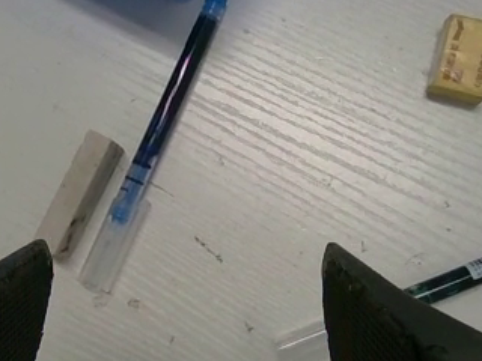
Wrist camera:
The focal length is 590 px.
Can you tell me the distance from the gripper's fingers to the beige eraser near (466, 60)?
16.0 centimeters

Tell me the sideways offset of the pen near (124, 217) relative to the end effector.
3.1 centimeters to the left

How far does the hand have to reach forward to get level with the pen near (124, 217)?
7.1 centimeters

